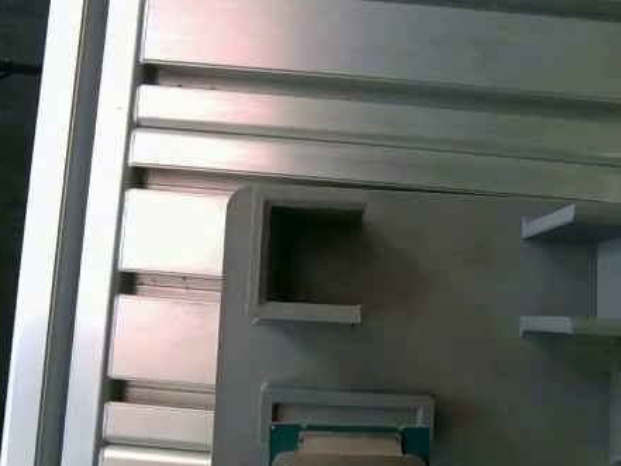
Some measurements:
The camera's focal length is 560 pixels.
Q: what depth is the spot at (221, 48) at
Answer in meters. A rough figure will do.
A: around 0.22 m
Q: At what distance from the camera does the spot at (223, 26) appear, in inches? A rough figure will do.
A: around 9 in
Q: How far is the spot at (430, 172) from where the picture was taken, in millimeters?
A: around 212 mm
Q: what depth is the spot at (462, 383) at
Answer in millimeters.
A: around 195 mm
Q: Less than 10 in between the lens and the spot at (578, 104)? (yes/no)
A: yes
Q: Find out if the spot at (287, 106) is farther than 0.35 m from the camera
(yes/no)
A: no
